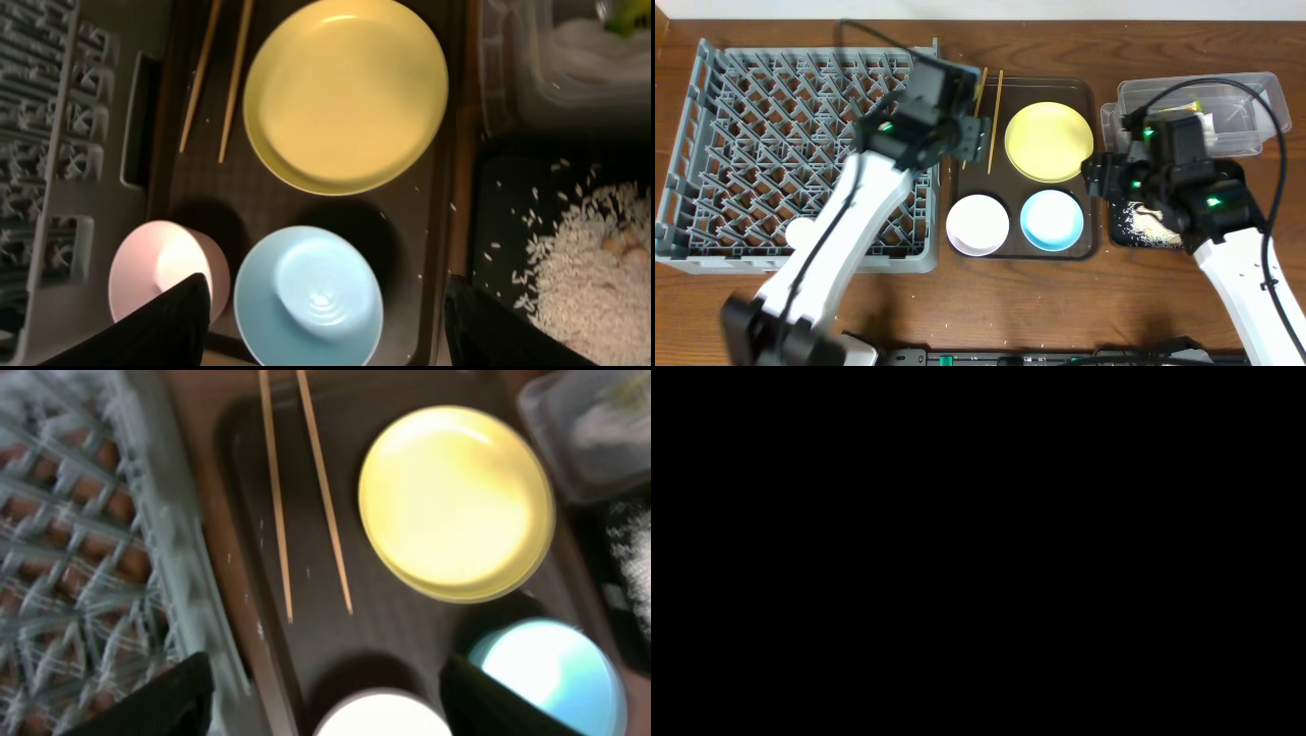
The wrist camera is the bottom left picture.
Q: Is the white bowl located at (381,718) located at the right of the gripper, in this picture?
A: Yes
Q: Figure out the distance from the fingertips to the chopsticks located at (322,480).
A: 0.245 metres
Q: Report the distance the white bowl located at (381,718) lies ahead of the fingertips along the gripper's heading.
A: 0.121 metres
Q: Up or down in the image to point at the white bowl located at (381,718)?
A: Down
